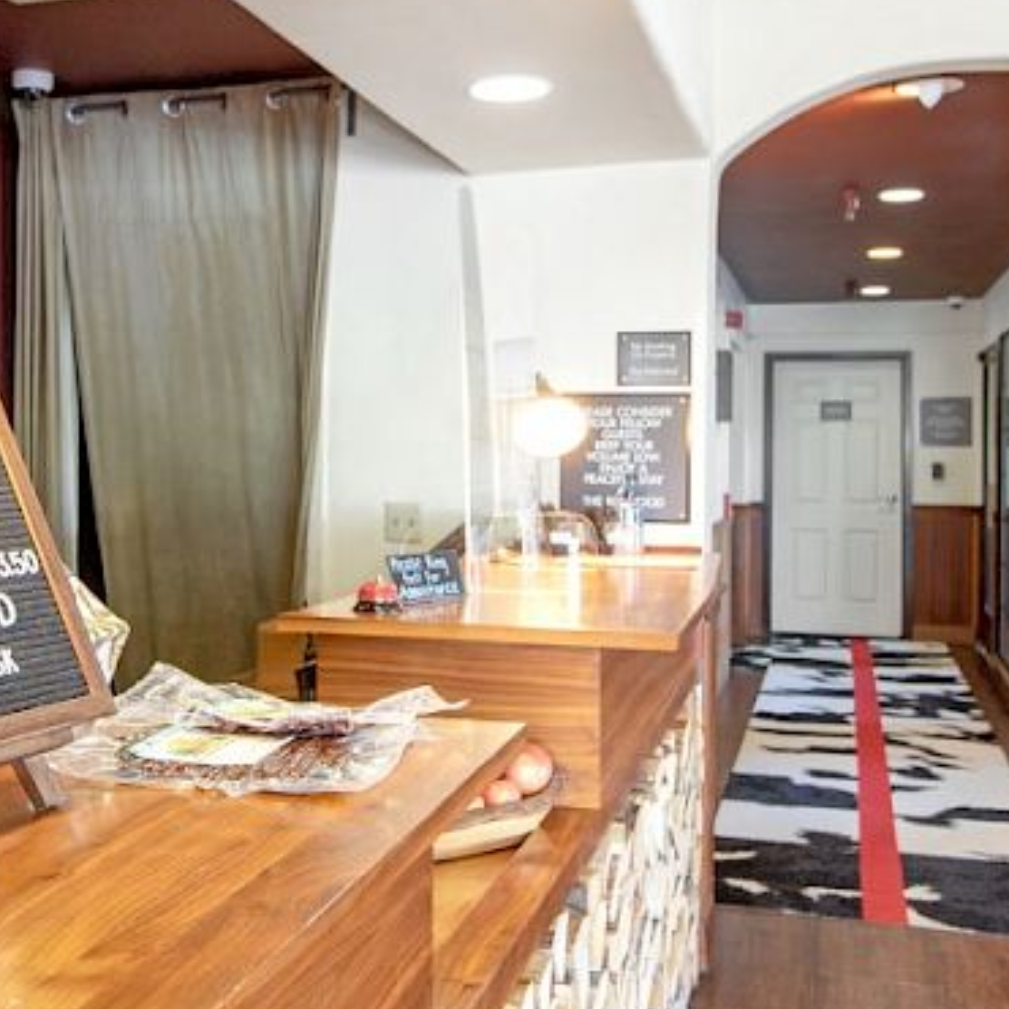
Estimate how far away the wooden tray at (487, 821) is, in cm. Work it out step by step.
Opposite edges: (433, 847), (553, 805)
Real size: about 17.1 cm
Size in the image = sqrt((553 - 433)^2 + (847 - 805)^2) = 127 px
Focal length: about 1380 px
Depth = focal length * real size / size in the image = 1380 * 17.1 / 127 = 185.8 cm
